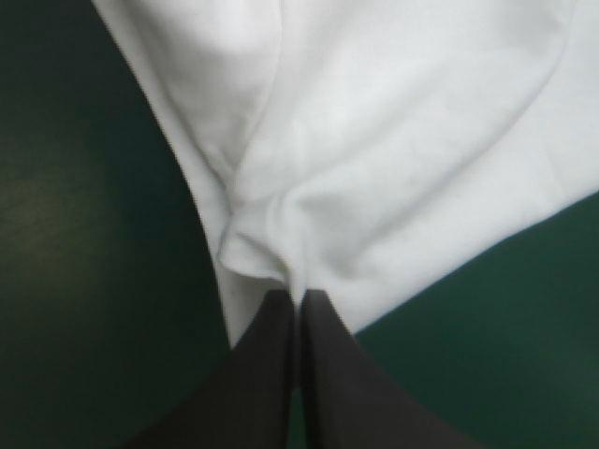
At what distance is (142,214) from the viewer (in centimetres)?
15.2

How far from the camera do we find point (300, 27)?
0.461ft

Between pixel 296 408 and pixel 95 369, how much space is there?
73 mm

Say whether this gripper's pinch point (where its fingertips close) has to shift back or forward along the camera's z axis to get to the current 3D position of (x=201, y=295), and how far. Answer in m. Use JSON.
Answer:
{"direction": "forward", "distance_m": 0.042}

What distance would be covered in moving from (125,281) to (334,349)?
0.095 m

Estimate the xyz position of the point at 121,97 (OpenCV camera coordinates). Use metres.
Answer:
(-0.053, -0.032, 0.142)

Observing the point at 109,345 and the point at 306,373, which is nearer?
the point at 306,373

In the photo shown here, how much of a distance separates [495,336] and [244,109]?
0.134 meters

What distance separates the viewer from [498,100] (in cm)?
15.6

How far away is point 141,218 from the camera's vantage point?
5.99 inches

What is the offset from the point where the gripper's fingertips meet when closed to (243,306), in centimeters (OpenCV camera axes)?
(-1.8, 0.2, 3.0)

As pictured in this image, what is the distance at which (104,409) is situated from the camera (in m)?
0.166

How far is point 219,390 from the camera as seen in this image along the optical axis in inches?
2.87

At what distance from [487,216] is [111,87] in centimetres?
13.2

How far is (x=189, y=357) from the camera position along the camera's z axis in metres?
0.167

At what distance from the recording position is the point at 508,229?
16.9 centimetres

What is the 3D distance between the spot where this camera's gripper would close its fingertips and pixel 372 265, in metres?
0.041

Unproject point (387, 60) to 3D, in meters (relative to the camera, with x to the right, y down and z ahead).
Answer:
(0.030, -0.046, 0.150)

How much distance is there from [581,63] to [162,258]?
0.533 feet

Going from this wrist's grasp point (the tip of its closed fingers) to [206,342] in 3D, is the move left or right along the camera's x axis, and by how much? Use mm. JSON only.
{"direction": "left", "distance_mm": 34}

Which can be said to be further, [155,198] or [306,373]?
[155,198]

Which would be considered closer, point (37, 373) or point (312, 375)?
point (312, 375)

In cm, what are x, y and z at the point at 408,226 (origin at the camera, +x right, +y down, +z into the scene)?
(3.8, 0.9, 15.7)

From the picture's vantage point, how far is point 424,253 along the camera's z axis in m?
0.158

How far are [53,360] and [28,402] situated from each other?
0.71 inches
